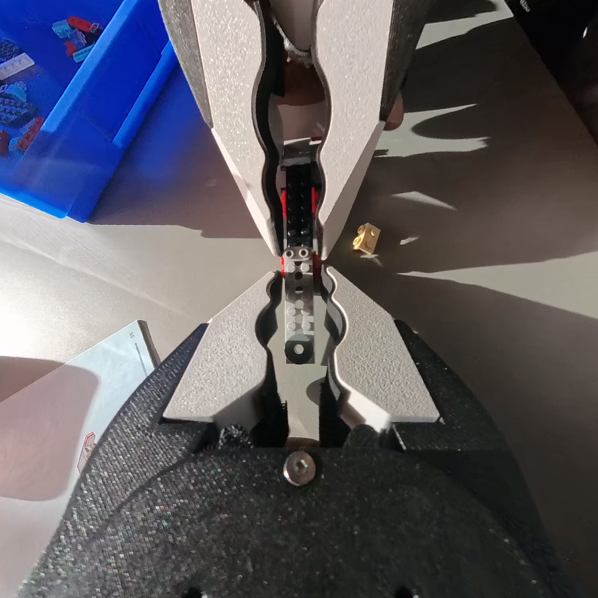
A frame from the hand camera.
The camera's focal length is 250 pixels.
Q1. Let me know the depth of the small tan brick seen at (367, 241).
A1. 14.7 cm

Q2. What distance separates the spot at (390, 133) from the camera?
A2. 17.0 cm

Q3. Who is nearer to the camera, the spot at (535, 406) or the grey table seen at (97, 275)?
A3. the spot at (535, 406)

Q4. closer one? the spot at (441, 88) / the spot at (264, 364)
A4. the spot at (264, 364)

